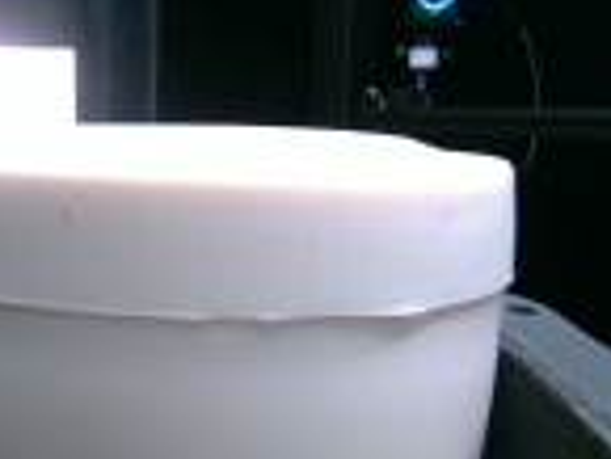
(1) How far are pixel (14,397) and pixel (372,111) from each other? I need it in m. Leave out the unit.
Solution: 1.470
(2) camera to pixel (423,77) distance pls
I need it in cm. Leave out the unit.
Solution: 151.0
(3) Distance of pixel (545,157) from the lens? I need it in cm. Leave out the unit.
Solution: 137.5
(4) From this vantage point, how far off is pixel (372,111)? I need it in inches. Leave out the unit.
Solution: 59.7
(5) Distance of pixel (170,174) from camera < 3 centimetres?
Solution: no
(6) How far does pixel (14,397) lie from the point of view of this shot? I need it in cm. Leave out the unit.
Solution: 6.5
